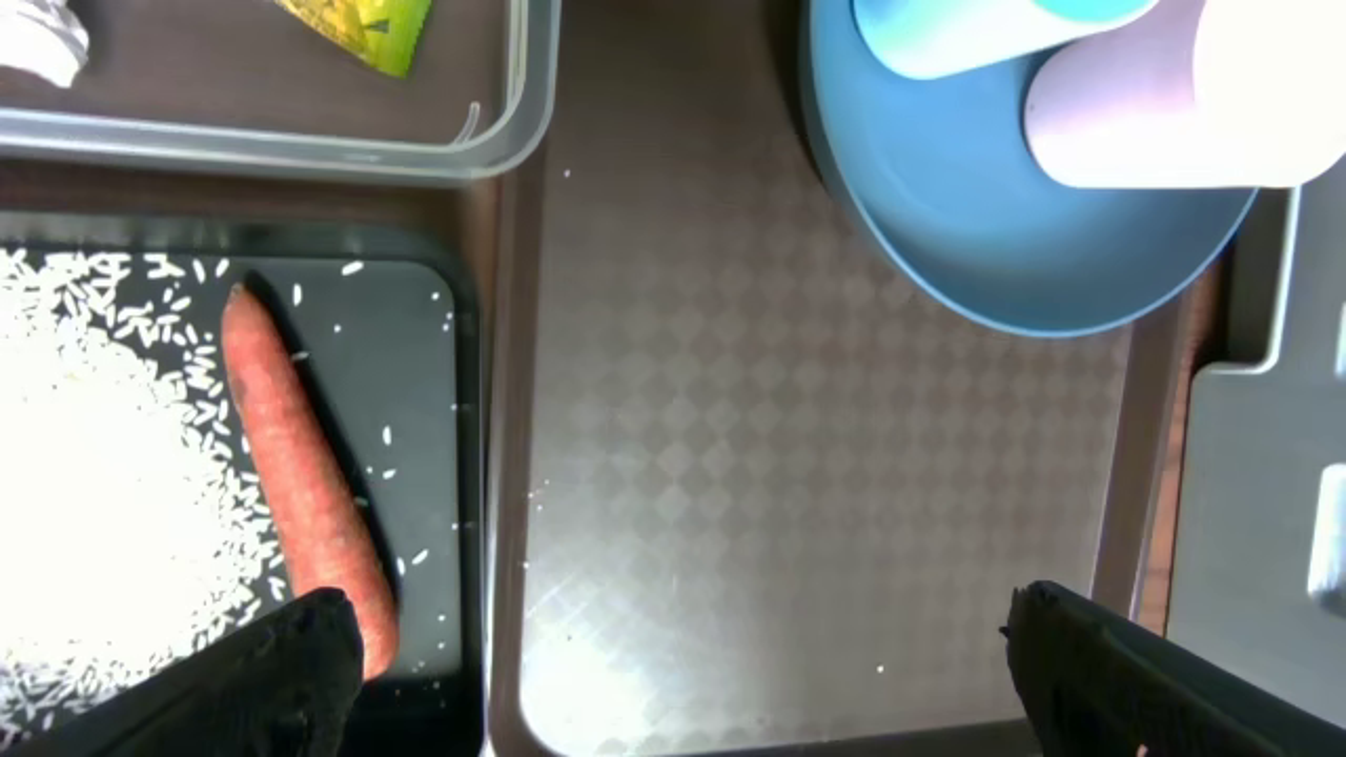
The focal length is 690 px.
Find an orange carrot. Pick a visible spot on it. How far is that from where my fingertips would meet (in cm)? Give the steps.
Where the fingertips would meet: pixel (671, 621), depth ≈ 9.5 cm
Orange carrot: pixel (320, 526), depth ≈ 21.6 cm
Forward = object depth - fingertip depth = 21.6 - 9.5 = 12.1 cm
Right of the fingertips ≈ -11.3 cm
Down from the fingertips ≈ 1.3 cm
Straight-line distance = sqrt(forward^2 + right^2 + down^2) = sqrt(12.1^2 + (-11.3)^2 + 1.3^2) = 16.6 cm
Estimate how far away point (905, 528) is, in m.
0.30
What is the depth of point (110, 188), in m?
0.21
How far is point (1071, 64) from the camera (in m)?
0.25
